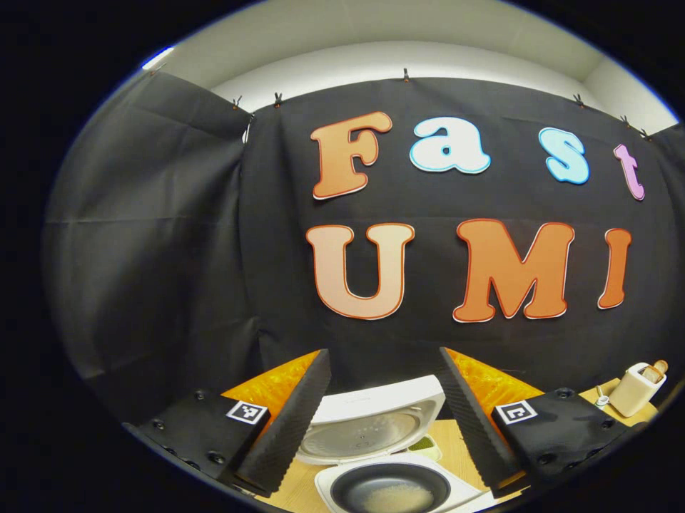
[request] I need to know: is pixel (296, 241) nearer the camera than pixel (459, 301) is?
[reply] No.
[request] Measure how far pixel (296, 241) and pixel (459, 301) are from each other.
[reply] About 21.3 in.
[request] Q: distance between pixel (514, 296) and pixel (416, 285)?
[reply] About 11.0 in.
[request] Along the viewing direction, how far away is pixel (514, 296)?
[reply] About 18.4 in.
